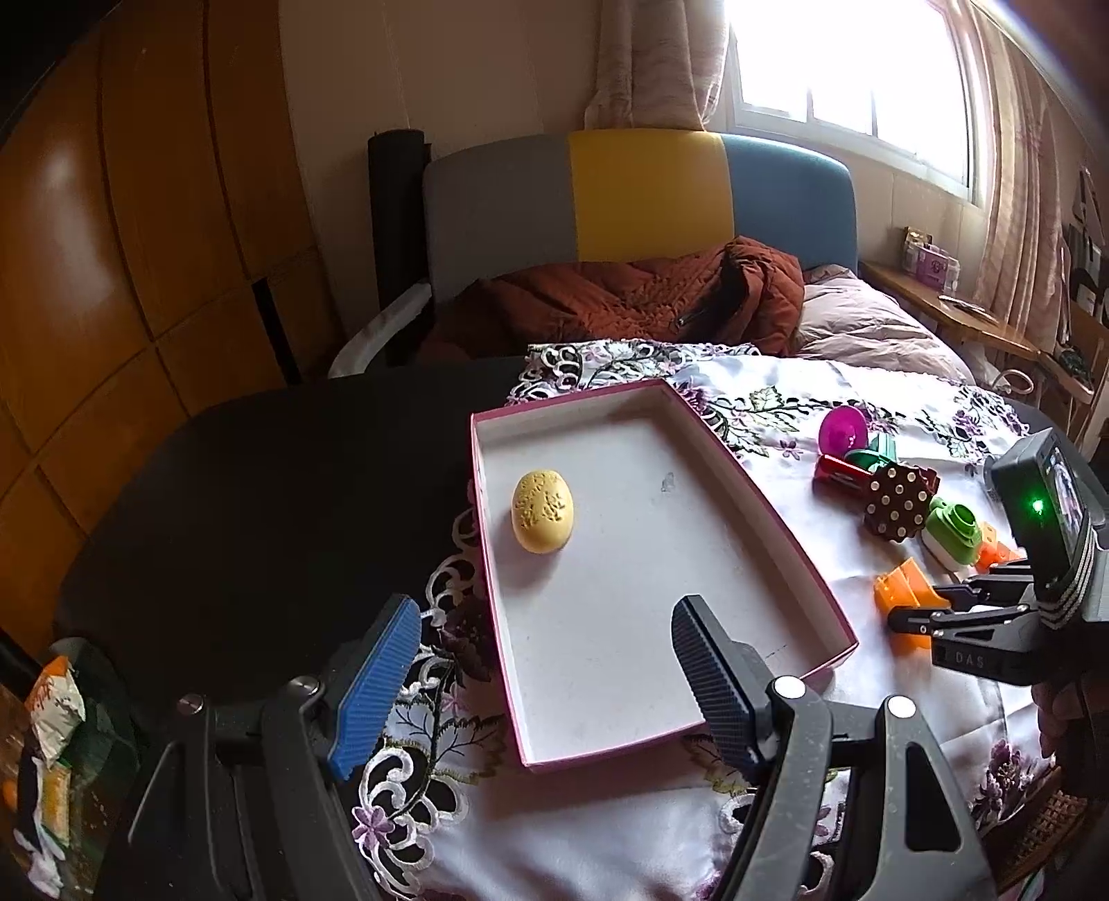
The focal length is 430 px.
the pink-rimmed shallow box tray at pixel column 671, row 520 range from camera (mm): 301
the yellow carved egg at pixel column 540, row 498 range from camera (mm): 294
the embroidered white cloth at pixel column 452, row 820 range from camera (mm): 165
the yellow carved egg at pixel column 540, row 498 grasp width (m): 0.042
